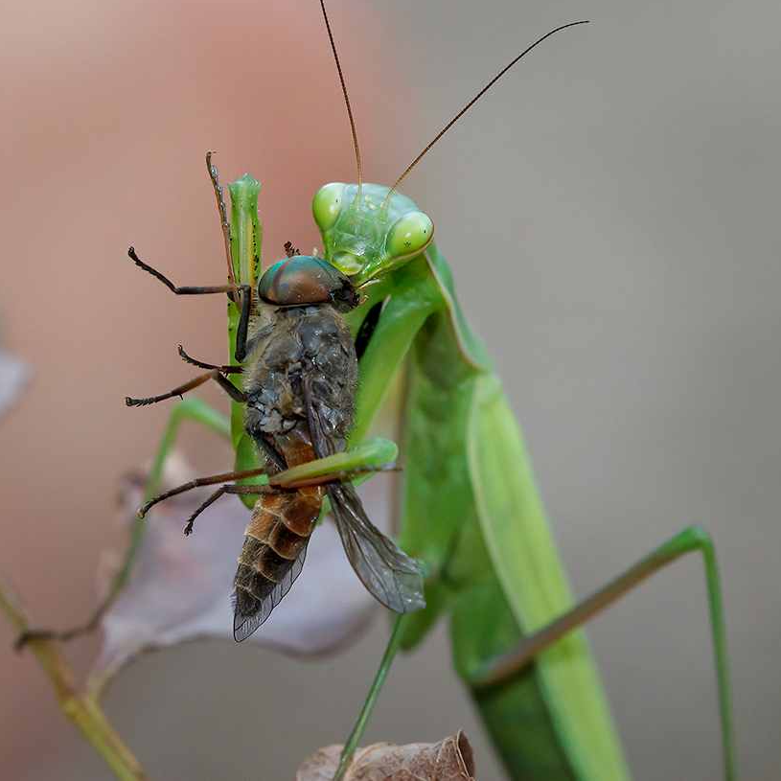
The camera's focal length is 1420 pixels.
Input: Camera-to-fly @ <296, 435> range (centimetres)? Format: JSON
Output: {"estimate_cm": 7.9}
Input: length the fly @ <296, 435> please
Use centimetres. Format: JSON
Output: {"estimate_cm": 2.4}
